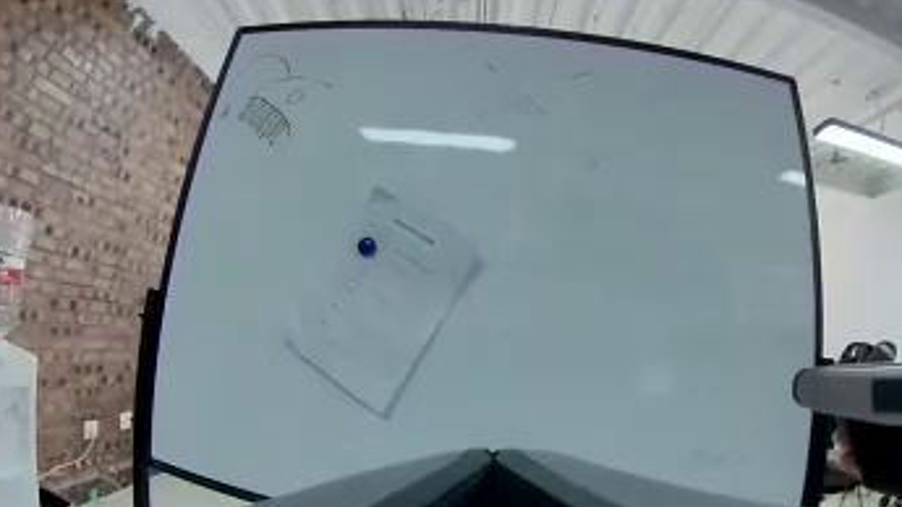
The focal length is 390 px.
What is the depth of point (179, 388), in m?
0.580
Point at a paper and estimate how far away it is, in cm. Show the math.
Location: (383, 299)
Opposite edges: (327, 377), (428, 216)
Apparent size = √((428 - 327)² + (377 - 216)²) = 190 px
Actual size ≈ 29.8 cm
Distance from the camera = focal length · actual size / apparent size = 390 · 29.8 / 190 = 61.2 cm
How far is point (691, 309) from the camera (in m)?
0.562
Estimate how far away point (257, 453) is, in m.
0.556
